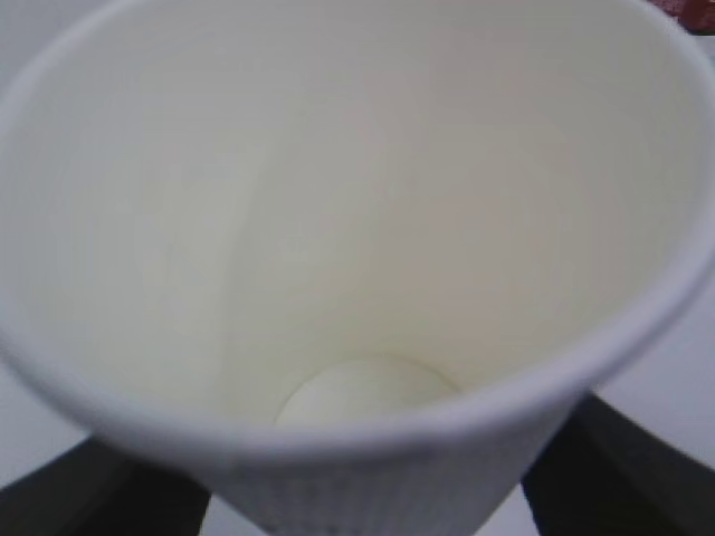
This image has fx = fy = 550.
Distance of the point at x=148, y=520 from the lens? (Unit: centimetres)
8.1 centimetres
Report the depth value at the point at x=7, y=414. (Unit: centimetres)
22.9 centimetres
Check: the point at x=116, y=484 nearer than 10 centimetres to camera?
yes
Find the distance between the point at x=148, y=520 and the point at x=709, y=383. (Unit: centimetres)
23.5 centimetres
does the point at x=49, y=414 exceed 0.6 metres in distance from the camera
no
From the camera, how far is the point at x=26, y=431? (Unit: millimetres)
223 millimetres
